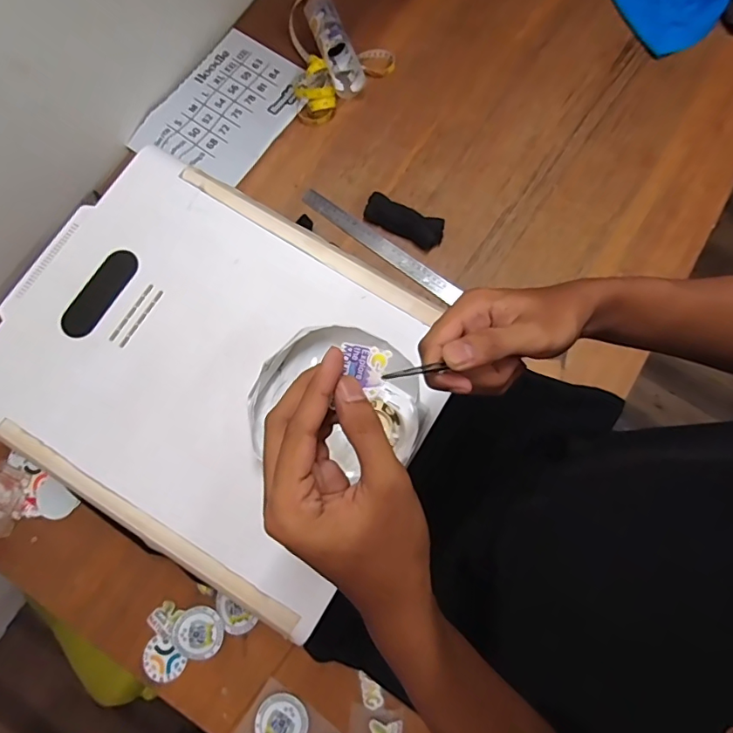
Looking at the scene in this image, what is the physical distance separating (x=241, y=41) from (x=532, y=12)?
536mm

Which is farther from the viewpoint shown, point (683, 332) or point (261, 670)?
point (261, 670)

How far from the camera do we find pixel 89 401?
0.571 meters

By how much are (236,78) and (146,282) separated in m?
0.492

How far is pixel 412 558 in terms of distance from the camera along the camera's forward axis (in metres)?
0.255

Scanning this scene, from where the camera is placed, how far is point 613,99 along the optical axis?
0.849m

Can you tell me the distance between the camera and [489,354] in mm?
301

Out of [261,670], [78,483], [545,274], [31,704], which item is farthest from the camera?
[31,704]

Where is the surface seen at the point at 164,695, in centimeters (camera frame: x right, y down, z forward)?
(-26.8, 43.6, 64.9)

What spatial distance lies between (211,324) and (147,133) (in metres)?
0.473

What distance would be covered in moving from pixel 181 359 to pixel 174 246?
0.145 metres

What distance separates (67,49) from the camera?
0.960m

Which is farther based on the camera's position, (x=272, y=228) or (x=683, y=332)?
(x=272, y=228)

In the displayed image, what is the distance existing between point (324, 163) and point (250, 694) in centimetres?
80.3

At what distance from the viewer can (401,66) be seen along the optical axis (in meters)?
0.860

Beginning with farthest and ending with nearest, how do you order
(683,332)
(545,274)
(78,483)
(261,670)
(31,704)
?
1. (31,704)
2. (545,274)
3. (261,670)
4. (78,483)
5. (683,332)

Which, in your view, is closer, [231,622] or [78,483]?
[78,483]

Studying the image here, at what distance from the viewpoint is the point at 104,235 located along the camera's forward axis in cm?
61.4

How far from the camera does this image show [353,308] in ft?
1.957

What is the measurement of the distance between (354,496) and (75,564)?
0.628 meters

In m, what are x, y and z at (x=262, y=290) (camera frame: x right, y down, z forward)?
(-0.127, -0.093, 0.596)

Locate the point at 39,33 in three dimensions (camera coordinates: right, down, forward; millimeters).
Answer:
(-626, -638, 937)

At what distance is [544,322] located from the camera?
316 millimetres
